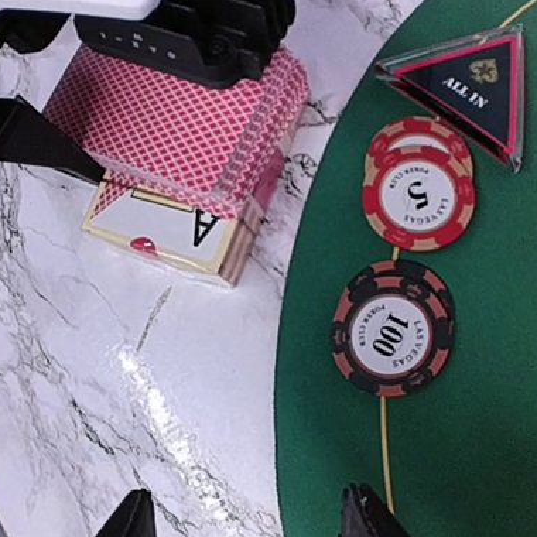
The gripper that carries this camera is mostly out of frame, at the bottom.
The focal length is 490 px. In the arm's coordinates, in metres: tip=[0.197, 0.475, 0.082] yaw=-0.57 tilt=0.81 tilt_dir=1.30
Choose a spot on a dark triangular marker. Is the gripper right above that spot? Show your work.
Dark triangular marker: pixel (468, 79)
Where the gripper would land: (306, 475)
Gap right in the picture ≈ 0.076 m
Gap up in the picture ≈ 0.143 m
Picture right, in the arm's axes = (cos(yaw), sin(yaw)) = (cos(-0.57), sin(-0.57)) = (0.842, -0.540)
Picture up, in the arm's axes = (-sin(yaw), cos(yaw)) = (0.540, 0.842)
Move = gap right × picture right + gap up × picture up = 0.076 × (0.842, -0.540) + 0.143 × (0.540, 0.842) = (0.141, 0.079) m
Target = tip + move = (0.197, 0.475) + (0.141, 0.079) = (0.338, 0.554) m
Length of the move = √(0.141² + 0.079²) = 0.162 m
Lined up (within 0.02 m)? 0.162 ≥ 0.02, so no
